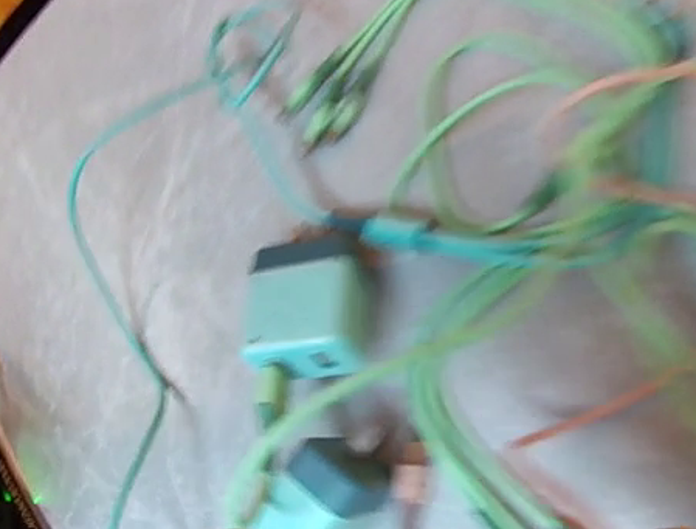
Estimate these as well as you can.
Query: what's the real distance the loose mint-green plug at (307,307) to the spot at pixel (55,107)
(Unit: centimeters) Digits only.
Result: 23.4
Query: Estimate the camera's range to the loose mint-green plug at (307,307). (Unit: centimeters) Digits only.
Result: 21.8
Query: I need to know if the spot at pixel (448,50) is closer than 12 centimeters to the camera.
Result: No
